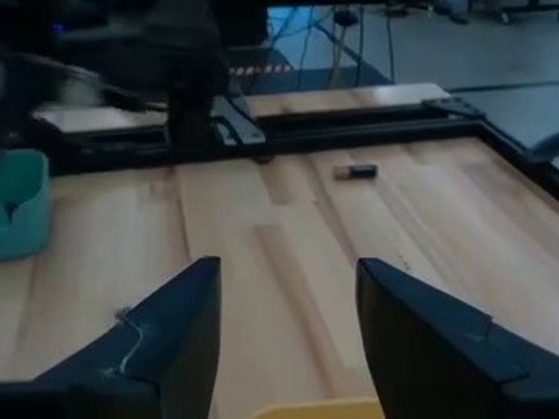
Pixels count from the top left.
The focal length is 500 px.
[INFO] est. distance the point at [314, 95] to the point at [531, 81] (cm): 297
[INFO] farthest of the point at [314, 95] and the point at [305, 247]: point at [314, 95]
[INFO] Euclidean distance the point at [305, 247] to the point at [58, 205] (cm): 26
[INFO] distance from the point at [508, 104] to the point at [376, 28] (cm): 143
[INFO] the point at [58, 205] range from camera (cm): 50
